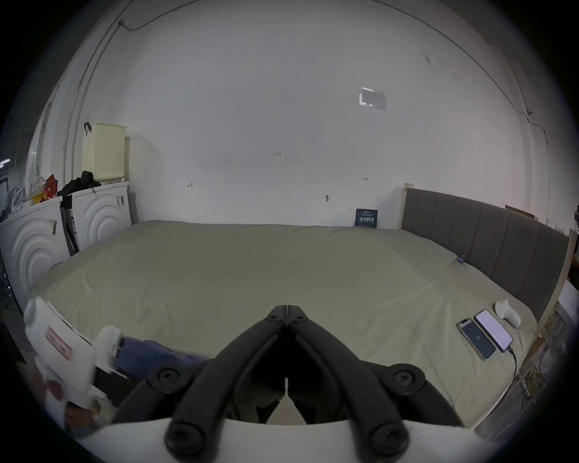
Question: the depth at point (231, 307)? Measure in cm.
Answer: 36.5 centimetres

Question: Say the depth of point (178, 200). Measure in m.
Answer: 1.097 metres

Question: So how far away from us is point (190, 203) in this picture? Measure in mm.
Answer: 1106 millimetres

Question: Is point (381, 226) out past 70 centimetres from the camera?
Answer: yes

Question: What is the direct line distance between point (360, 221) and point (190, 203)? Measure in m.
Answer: 1.232 metres

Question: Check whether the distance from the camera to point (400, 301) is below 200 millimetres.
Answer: no

